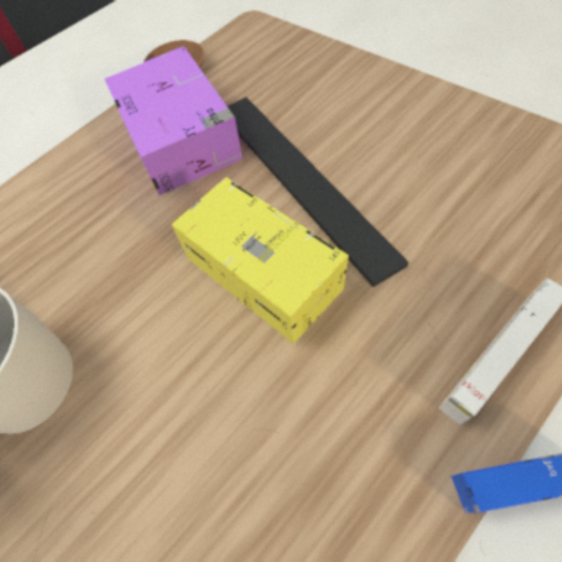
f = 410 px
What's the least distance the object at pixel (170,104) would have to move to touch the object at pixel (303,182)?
0.6 centimetres
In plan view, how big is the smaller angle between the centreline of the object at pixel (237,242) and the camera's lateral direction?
41 degrees
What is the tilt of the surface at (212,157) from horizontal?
90 degrees
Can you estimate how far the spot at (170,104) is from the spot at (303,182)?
12.2 centimetres
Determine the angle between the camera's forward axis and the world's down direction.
30 degrees
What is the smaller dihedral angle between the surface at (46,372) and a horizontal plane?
85 degrees
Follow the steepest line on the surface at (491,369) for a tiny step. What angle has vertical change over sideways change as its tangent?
0 degrees
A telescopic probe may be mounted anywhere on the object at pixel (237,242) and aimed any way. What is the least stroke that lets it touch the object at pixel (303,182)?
1.6 centimetres
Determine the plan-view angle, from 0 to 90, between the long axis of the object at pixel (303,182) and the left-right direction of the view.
58 degrees
